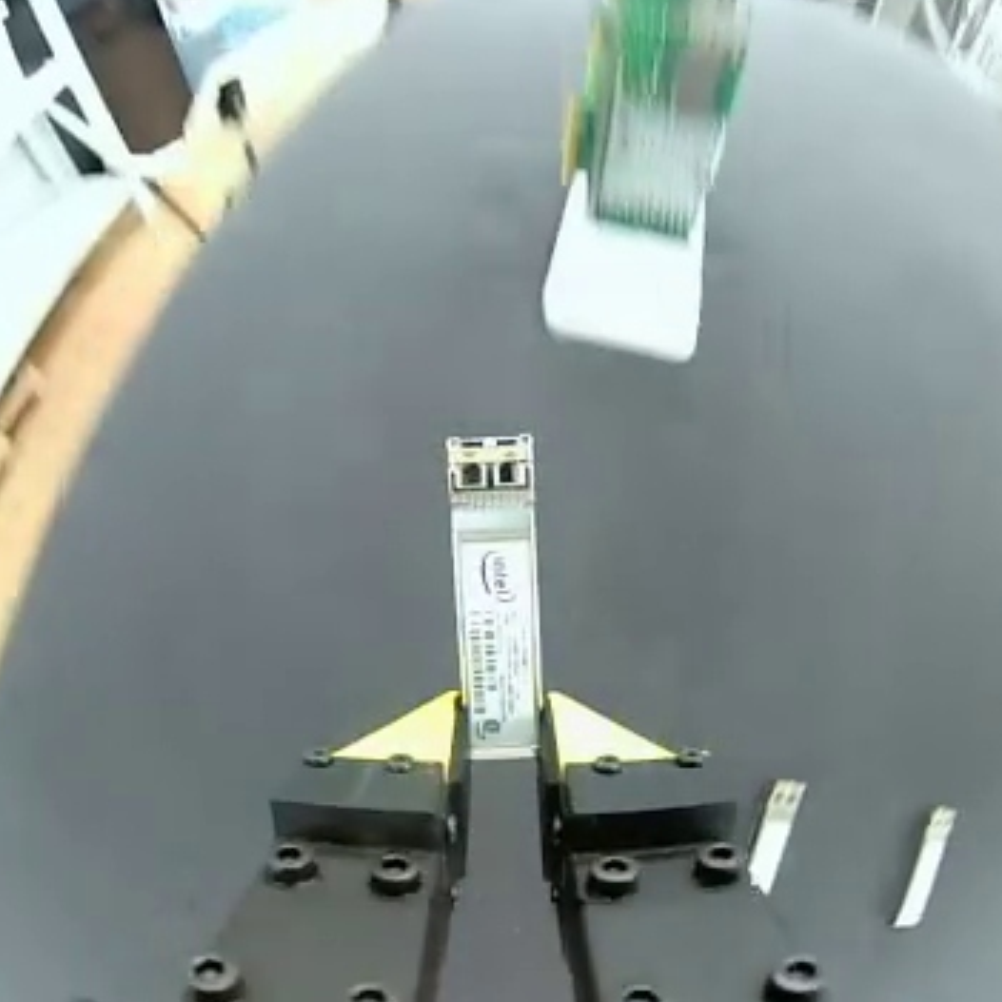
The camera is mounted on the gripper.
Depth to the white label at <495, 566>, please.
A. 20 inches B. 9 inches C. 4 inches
C
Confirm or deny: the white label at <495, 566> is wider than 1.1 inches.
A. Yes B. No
B
